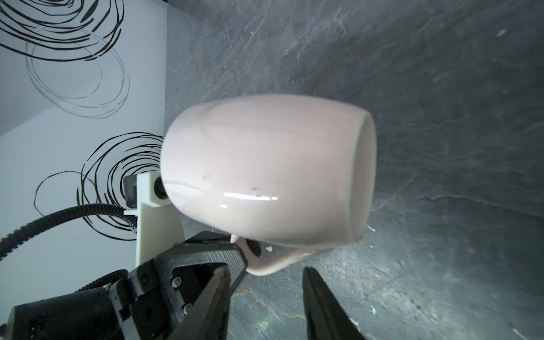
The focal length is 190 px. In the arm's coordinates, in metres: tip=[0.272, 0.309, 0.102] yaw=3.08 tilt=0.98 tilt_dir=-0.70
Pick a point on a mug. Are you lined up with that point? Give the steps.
Mug: at (229, 161)
Spot straight below the gripper: (349, 239)
Error right in the image ≈ 0.002 m
Error up in the image ≈ 0.053 m
Image right, in the arm's axes = (cos(yaw), sin(yaw)) = (cos(3.08), sin(3.08)) = (-0.998, 0.062)
Image up, in the arm's axes = (-sin(yaw), cos(yaw)) = (-0.062, -0.998)
Move = error right · image right + error up · image up = 0.002 · (-0.998, 0.062) + 0.053 · (-0.062, -0.998) = (-0.005, -0.053) m
Goal = tip + move = (0.272, 0.309) + (-0.005, -0.053) = (0.267, 0.256) m
Distance to move = √((-0.005)² + (-0.053)²) = 0.053 m
Lined up (within 0.02 m)? 0.053 ≥ 0.02, so no
